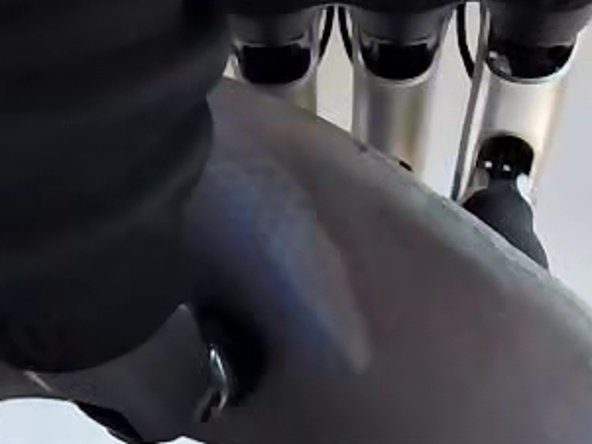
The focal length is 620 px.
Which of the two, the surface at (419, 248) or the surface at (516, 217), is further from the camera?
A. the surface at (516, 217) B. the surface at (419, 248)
A. the surface at (516, 217)
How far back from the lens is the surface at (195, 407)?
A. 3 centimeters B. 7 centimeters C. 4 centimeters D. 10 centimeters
D. 10 centimeters
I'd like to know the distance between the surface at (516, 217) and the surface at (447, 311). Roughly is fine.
4 centimeters
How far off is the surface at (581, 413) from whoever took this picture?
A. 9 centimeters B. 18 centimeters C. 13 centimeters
A. 9 centimeters
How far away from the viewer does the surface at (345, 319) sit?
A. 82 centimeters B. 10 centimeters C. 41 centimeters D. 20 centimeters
B. 10 centimeters
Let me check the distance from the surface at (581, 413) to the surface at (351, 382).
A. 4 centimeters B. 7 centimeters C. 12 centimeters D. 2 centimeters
A. 4 centimeters
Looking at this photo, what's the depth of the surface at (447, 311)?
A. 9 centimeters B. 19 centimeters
A. 9 centimeters
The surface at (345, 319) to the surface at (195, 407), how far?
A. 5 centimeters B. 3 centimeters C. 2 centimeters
B. 3 centimeters
